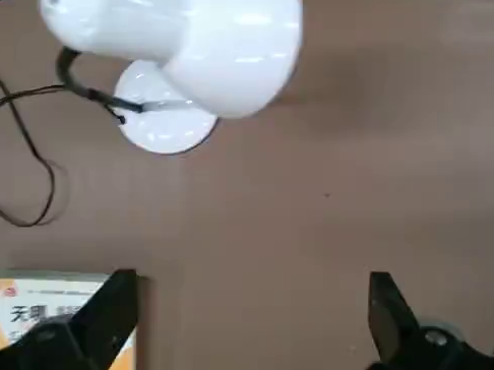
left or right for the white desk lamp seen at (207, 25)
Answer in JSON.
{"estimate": "left"}

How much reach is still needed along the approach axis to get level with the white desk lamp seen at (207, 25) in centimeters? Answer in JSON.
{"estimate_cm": 8.3}

